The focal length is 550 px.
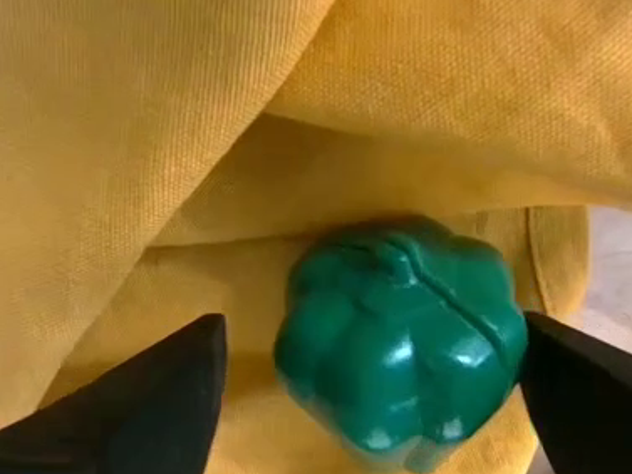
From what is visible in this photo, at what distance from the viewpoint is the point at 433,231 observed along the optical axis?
4.07 inches

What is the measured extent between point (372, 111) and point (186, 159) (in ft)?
0.092

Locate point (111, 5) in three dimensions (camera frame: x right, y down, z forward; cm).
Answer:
(-2.6, -3.0, 7.0)

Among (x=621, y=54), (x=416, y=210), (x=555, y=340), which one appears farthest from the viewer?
(x=416, y=210)

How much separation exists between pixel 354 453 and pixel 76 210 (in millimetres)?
62

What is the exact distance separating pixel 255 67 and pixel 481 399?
0.063m

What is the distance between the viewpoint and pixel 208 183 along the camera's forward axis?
0.343 feet

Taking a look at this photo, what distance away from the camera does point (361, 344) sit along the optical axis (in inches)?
3.49

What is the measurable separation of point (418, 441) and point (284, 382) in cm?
2.6

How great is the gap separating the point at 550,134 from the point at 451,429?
0.160ft

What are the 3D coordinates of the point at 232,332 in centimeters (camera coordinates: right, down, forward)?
(-2.0, 2.3, 12.9)

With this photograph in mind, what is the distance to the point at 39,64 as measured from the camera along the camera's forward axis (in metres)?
0.076

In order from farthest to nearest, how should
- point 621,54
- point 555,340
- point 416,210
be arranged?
point 416,210
point 555,340
point 621,54

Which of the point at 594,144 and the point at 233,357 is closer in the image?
the point at 594,144

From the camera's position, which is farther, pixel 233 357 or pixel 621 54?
pixel 233 357

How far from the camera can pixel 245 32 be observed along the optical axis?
70mm

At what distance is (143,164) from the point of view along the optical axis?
80 mm

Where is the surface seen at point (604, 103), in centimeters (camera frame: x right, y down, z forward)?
(3.8, -1.8, 7.1)

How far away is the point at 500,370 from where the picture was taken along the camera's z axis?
90 millimetres

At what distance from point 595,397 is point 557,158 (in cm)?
3.5

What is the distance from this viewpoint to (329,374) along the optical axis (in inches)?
3.57

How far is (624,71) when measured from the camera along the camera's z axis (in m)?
0.069
